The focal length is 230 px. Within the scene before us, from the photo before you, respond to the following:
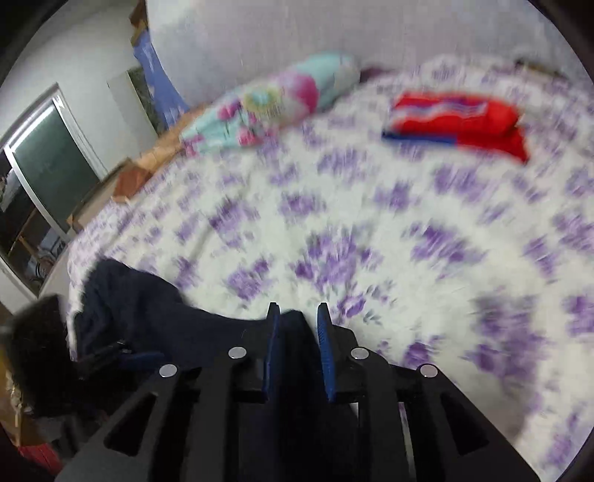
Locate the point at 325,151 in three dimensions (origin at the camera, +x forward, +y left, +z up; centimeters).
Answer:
(32.7, -4.2, 15.6)

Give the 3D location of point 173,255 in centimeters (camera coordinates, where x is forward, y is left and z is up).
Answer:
(27.5, 16.8, -0.5)

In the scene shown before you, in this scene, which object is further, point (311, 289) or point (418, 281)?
point (311, 289)

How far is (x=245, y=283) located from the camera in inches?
8.35

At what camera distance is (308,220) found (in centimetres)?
23.8

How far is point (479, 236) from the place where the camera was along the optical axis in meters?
0.146

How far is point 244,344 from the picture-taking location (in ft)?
0.304

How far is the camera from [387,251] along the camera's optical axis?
17.5cm

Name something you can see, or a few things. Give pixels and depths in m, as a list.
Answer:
- pants (149,319): 0.189 m

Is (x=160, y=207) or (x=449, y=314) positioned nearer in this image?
(x=449, y=314)

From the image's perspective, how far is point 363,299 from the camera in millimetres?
157

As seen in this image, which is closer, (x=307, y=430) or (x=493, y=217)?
(x=307, y=430)

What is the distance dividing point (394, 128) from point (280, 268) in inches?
10.36

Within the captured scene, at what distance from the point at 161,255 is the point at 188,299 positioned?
0.101 meters

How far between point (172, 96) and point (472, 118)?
149.3cm

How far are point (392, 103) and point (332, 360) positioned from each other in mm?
505

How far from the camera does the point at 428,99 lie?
0.974 ft

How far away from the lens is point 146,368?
15.0 centimetres
